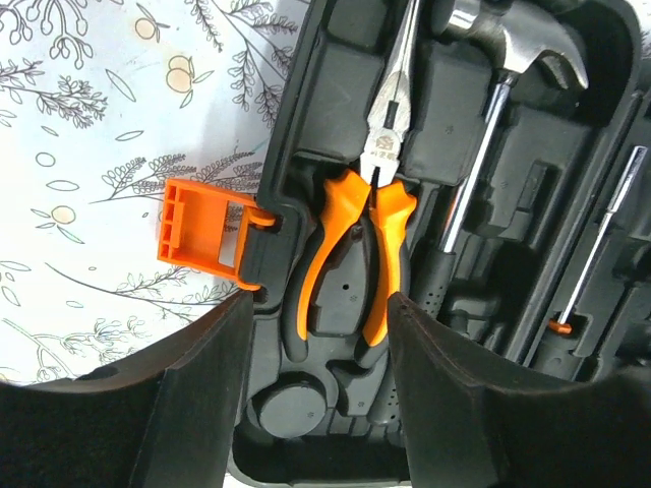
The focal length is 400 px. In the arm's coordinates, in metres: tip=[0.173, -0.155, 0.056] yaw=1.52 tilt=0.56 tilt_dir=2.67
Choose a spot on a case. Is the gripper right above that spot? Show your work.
Case: pixel (319, 421)
Going straight down, the gripper lands at: (305, 273)
Offset right in the picture ≈ 0.006 m
Offset up in the picture ≈ -0.086 m
Picture right, in the arm's axes = (cos(yaw), sin(yaw)) = (cos(1.52), sin(1.52)) = (0.051, 0.999)
Picture up, in the arm's axes = (-sin(yaw), cos(yaw)) = (-0.999, 0.051)
Move = offset right * picture right + offset up * picture up = 0.006 * (0.051, 0.999) + (-0.086) * (-0.999, 0.051) = (0.086, 0.002) m
Target = tip + move = (0.173, -0.155) + (0.086, 0.002) = (0.259, -0.153) m
Length of the move = sqrt(0.086^2 + 0.002^2) = 0.086 m
Lined up (within 0.02 m)? 0.086 >= 0.02, so no
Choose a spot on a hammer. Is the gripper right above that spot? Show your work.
Hammer: pixel (519, 35)
Going straight down, the gripper lands at: (305, 273)
Offset right in the picture ≈ 0.087 m
Offset up in the picture ≈ 0.095 m
Picture right, in the arm's axes = (cos(yaw), sin(yaw)) = (cos(1.52), sin(1.52)) = (0.051, 0.999)
Picture up, in the arm's axes = (-sin(yaw), cos(yaw)) = (-0.999, 0.051)
Move = offset right * picture right + offset up * picture up = 0.087 * (0.051, 0.999) + 0.095 * (-0.999, 0.051) = (-0.090, 0.092) m
Target = tip + move = (0.173, -0.155) + (-0.090, 0.092) = (0.083, -0.063) m
Length of the move = sqrt((-0.090)^2 + 0.092^2) = 0.129 m
Lined up (within 0.02 m)? 0.129 >= 0.02, so no
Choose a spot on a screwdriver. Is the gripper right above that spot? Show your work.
Screwdriver: pixel (559, 325)
Going straight down, the gripper lands at: (305, 273)
Offset right in the picture ≈ 0.143 m
Offset up in the picture ≈ -0.047 m
Picture right, in the arm's axes = (cos(yaw), sin(yaw)) = (cos(1.52), sin(1.52)) = (0.051, 0.999)
Picture up, in the arm's axes = (-sin(yaw), cos(yaw)) = (-0.999, 0.051)
Move = offset right * picture right + offset up * picture up = 0.143 * (0.051, 0.999) + (-0.047) * (-0.999, 0.051) = (0.054, 0.140) m
Target = tip + move = (0.173, -0.155) + (0.054, 0.140) = (0.227, -0.015) m
Length of the move = sqrt(0.054^2 + 0.140^2) = 0.150 m
Lined up (within 0.02 m)? 0.150 >= 0.02, so no
